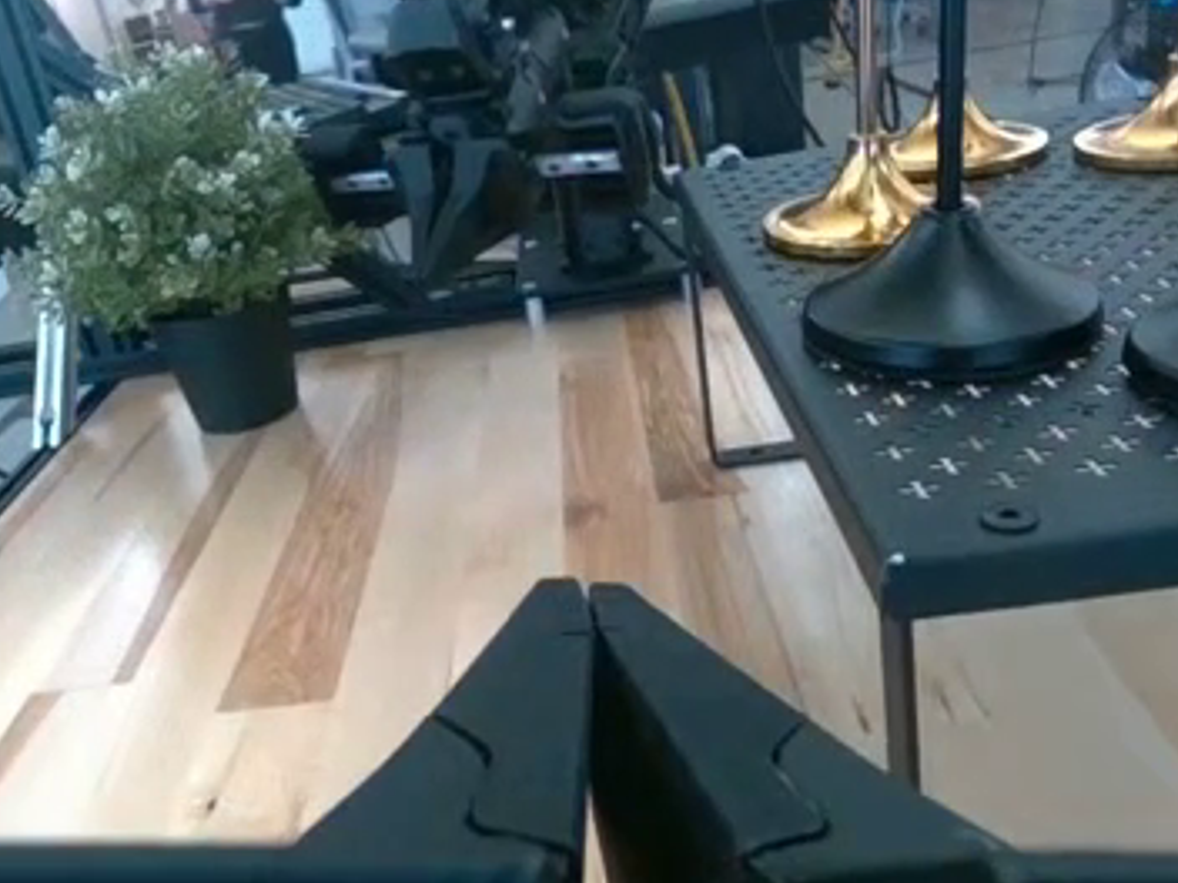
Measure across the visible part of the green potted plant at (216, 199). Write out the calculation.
Physical size ≈ 14.8 cm
Opposite edges: (121, 329), (280, 114)
Size in pixels = sqrt((280 - 121)^2 + (329 - 114)^2) = 267 px
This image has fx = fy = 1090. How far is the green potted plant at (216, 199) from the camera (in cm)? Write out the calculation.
Depth = focal length * physical size / size in pixels = 1090 * 14.8 / 267 = 60.4 cm
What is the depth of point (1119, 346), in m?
0.25
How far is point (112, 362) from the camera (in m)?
0.80
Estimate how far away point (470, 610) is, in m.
0.45
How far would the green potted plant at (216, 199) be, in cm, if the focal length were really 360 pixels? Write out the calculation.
Depth = focal length * physical size / size in pixels = 360 * 14.8 / 267 = 20.0 cm
